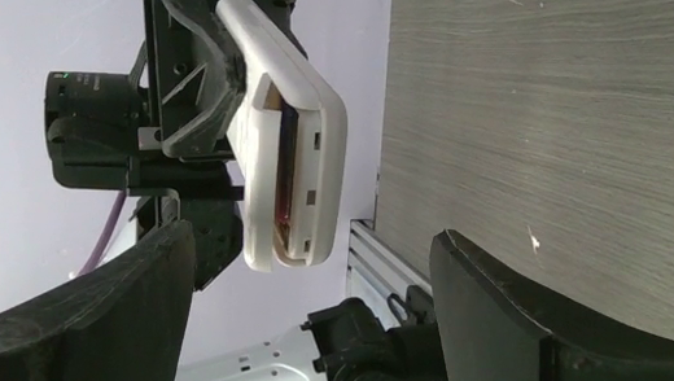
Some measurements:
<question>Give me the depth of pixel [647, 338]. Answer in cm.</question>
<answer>7.6cm</answer>
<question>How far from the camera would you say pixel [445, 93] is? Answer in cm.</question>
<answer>58.1cm</answer>
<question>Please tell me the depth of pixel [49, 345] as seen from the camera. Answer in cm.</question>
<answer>7.0cm</answer>
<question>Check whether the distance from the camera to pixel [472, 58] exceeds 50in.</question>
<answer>No</answer>
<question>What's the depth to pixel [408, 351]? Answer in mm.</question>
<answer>528mm</answer>
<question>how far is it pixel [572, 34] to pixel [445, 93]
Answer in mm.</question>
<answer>184mm</answer>
